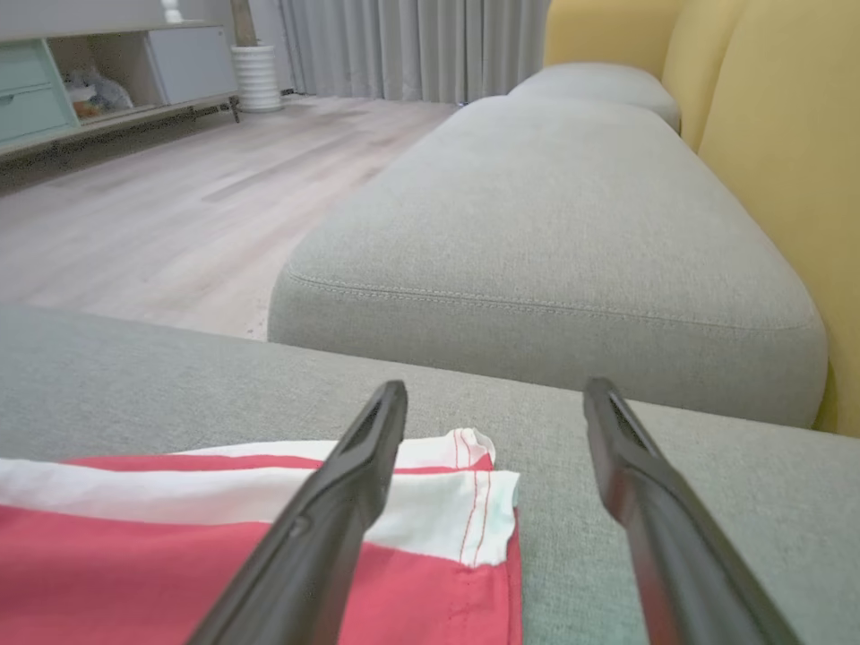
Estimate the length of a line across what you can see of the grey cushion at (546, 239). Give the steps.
Physical span ≈ 51.3 cm
Opposite edges: (338, 206), (799, 280)
Span in the image = √((799 − 338)² + (280 − 206)²) = 467 px
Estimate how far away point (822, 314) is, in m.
0.456
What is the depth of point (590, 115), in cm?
98.7
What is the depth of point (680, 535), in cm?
6.9
